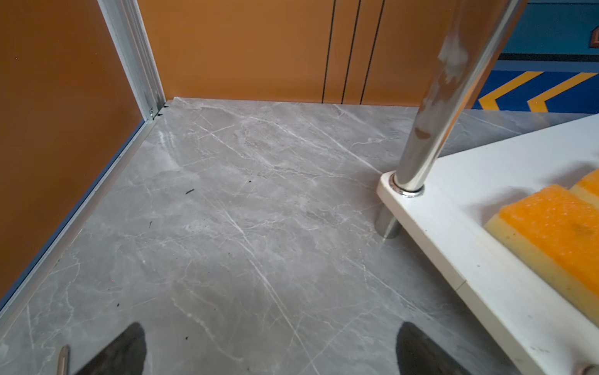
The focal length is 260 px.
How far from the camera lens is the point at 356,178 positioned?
357 mm

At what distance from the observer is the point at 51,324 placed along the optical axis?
203 millimetres

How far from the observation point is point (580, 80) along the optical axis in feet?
1.61

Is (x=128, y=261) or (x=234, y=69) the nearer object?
(x=128, y=261)

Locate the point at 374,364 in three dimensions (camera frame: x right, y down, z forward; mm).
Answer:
(58, 131, 210)

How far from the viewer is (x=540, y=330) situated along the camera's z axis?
17.4cm

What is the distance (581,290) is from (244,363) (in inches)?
9.06

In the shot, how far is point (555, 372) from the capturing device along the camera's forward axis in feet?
0.52

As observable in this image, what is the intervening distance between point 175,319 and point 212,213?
114 mm

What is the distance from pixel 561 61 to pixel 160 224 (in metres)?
0.66

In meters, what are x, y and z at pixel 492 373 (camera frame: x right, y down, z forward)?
(0.146, 0.134, 0.214)

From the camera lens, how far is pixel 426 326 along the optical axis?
0.23 meters

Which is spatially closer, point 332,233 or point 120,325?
point 120,325

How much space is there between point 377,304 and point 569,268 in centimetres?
12.8

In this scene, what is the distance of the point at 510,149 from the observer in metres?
0.30

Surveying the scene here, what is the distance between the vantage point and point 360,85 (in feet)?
1.63

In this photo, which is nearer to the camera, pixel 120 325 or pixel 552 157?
pixel 120 325
